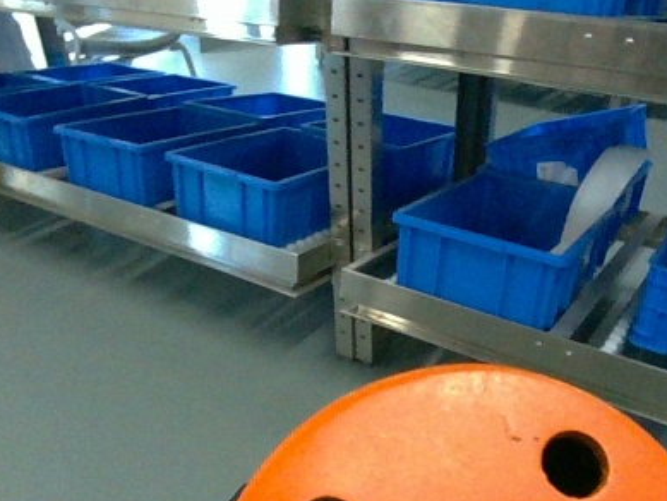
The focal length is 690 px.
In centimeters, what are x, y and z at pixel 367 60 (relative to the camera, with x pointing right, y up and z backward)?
(6.7, 37.1, -138.8)

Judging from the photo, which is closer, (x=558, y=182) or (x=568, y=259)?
(x=568, y=259)

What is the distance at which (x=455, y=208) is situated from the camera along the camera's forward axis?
1591mm

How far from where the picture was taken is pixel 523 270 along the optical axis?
1.242 metres

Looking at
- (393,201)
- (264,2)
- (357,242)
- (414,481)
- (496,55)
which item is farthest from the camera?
(393,201)

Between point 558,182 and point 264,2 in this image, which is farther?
point 558,182

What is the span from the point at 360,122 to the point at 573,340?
0.617 meters

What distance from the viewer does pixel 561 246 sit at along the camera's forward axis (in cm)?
164.9

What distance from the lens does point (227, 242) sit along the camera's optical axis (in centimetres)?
164.1

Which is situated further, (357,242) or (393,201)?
(393,201)

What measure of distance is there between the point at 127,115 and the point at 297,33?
984mm

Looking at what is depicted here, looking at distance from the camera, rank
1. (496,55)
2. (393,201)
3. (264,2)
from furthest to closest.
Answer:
(393,201), (264,2), (496,55)

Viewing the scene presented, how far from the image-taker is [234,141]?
1.927 m

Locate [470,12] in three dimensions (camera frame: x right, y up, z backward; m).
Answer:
(0.212, 0.365, -1.089)

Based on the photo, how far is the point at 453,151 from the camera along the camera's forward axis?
7.168 ft

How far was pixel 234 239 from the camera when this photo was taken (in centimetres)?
162.4

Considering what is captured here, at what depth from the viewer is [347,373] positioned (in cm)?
175.8

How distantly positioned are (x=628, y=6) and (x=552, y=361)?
618 millimetres

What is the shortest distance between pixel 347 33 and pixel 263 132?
815 mm

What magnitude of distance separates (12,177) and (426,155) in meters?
1.252

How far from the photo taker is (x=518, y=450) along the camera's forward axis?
0.248 ft

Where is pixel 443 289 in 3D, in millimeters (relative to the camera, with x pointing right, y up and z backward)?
(218, -78, -1363)

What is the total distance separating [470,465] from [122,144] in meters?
1.851
